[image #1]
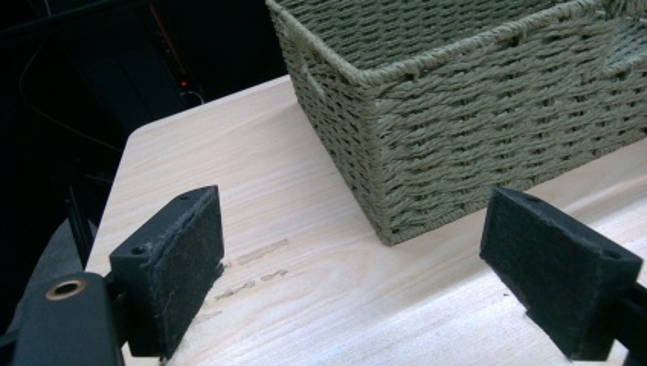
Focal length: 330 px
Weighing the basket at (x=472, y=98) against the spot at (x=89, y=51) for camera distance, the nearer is the basket at (x=472, y=98).
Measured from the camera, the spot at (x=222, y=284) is 9.4 inches away.
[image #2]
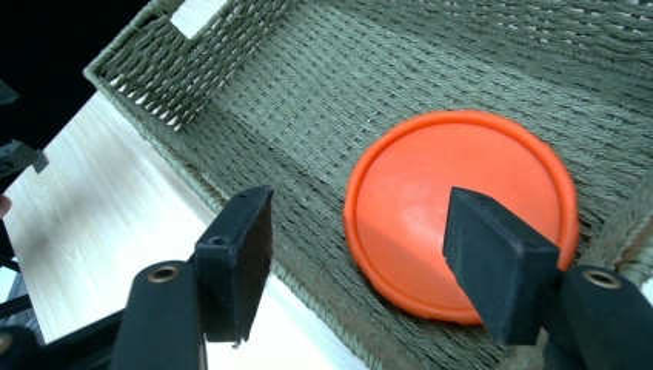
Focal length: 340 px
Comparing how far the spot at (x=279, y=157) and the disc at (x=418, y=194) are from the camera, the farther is the spot at (x=279, y=157).
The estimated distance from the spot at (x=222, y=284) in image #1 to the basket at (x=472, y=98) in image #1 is 8.0 inches.
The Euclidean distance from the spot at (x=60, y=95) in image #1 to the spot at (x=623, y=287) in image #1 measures 50.0 inches.
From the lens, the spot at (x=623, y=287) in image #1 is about 2.5 inches away.
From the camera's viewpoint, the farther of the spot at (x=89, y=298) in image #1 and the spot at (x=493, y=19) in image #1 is the spot at (x=493, y=19) in image #1.
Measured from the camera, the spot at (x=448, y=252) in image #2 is 4.0 inches away.
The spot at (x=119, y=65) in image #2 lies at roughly 12.0 inches from the camera.
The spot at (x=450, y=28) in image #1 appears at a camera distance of 16.6 inches.
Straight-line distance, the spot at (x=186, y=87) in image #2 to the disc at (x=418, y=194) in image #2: 10.7 inches.
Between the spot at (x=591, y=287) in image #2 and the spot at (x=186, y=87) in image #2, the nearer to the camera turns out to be the spot at (x=591, y=287) in image #2.
